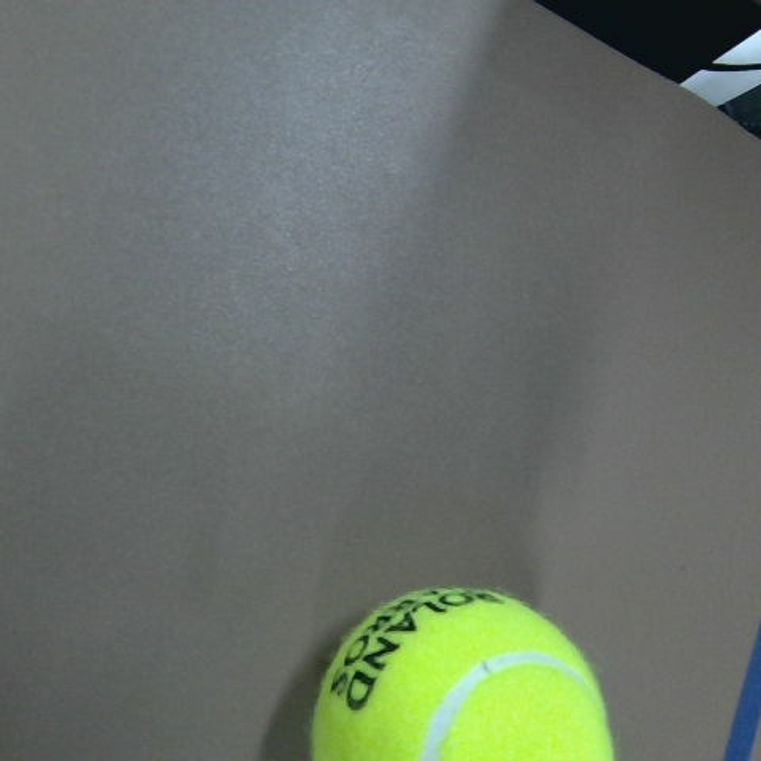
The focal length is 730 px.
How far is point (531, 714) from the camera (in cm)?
15.4
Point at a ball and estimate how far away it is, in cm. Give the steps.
Location: (454, 674)
Edges: (325, 674), (592, 674)
Size in pixels = 592 - 325 = 267 px
True size ≈ 6.2 cm
Depth = focal length * true size / size in pixels = 730 * 6.2 / 267 = 17.0 cm
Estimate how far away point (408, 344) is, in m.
0.219
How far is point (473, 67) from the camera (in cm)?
23.5
